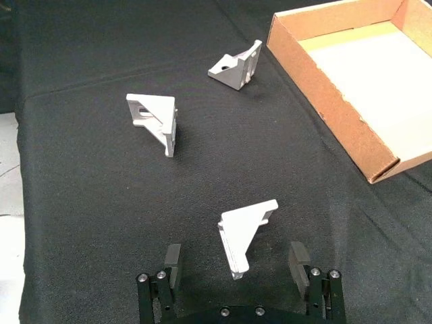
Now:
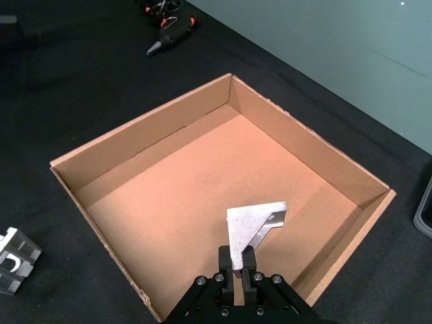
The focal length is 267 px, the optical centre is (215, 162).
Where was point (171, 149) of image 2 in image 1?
[341, 41]
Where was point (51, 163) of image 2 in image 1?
[276, 13]
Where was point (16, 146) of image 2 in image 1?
[228, 11]
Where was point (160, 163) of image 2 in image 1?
[333, 47]
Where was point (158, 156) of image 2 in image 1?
[331, 43]
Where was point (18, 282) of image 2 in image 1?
[242, 84]
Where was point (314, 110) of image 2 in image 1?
out of view
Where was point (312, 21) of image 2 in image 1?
out of view
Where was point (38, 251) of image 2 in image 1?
[254, 71]
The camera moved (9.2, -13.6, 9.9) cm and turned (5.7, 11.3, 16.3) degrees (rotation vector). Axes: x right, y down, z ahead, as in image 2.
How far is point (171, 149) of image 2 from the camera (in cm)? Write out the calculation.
Match in image 1: (341, 41)
Lens distortion: small
With the camera's turn undone = (341, 41) rotated by (-5.7, -11.3, -16.3) degrees = (247, 57)
Disparity in y = 57 - 149 = -92 px
Pixels from centre = 57 - 162 = -105 px
Depth = (focal length × move down - pixels from centre × move ahead) / disparity = (267 × (-13.6) - (-105) × 9.9) / (-92) = (-3631.2 - (-1039.5)) / (-92) = -2591.7 / (-92) = 28.2 cm
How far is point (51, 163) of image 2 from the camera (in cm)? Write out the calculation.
Match in image 1: (276, 13)
Lens distortion: small
With the camera's turn undone = (276, 13) rotated by (-5.7, -11.3, -16.3) degrees = (184, 44)
Disparity in x = 184 - 51 = 133 px
Pixels from centre = 184 - 215 = -31 px
Depth = (focal length × move right - pixels from centre × move ahead) / disparity = (267 × 9.2 - (-31) × 9.9) / 133 = (2456.4 - (-306.9)) / 133 = 2763.3 / 133 = 20.8 cm
